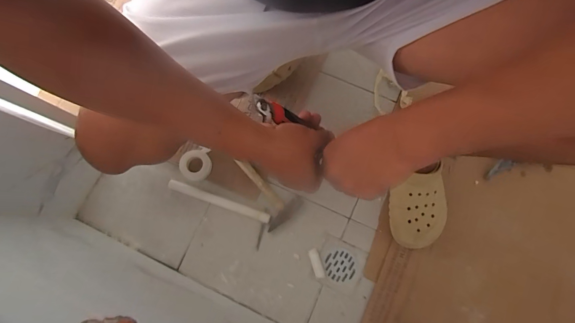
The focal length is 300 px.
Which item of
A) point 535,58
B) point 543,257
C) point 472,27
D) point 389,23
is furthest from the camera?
point 543,257

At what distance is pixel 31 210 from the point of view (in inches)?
21.29

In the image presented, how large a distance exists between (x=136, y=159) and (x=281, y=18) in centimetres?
32.8

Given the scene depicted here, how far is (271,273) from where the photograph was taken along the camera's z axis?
2.071 feet

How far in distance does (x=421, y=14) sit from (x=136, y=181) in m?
0.630

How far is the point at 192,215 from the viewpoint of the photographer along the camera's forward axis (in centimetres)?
66.1

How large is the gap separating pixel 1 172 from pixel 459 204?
86.0 centimetres

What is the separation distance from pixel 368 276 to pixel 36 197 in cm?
66.2

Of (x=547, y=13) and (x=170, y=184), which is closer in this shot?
(x=547, y=13)

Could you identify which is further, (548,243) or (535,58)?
(548,243)

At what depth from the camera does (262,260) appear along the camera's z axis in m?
0.638

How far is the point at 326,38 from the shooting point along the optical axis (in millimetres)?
400

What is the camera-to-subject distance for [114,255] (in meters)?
0.583

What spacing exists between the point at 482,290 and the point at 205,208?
2.011 feet

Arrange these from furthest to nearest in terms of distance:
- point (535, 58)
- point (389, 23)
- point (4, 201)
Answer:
point (4, 201)
point (389, 23)
point (535, 58)

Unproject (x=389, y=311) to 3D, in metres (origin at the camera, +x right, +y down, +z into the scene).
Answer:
(0.210, 0.309, 0.612)

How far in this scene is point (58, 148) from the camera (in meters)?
0.537

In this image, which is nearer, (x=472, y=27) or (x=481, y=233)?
(x=472, y=27)

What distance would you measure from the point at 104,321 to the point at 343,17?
0.406 metres

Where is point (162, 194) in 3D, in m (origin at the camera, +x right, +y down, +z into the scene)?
(-0.281, 0.073, 0.666)

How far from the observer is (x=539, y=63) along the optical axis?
21.1cm

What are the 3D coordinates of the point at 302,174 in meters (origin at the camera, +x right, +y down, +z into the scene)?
(0.016, 0.015, 0.327)

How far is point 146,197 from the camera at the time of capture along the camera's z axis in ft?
2.180
